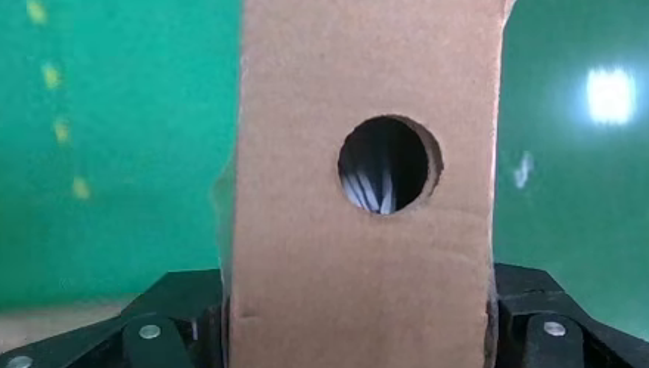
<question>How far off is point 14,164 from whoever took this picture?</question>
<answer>Roughly 52.6 centimeters.</answer>
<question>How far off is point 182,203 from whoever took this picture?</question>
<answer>Roughly 55.6 centimeters.</answer>
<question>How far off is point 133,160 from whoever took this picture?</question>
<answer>Roughly 54.9 centimeters.</answer>
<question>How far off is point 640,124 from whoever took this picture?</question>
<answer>Roughly 68.0 centimeters.</answer>
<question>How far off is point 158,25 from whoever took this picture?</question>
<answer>Roughly 56.2 centimeters.</answer>
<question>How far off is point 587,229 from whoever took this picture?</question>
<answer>Roughly 65.9 centimeters.</answer>
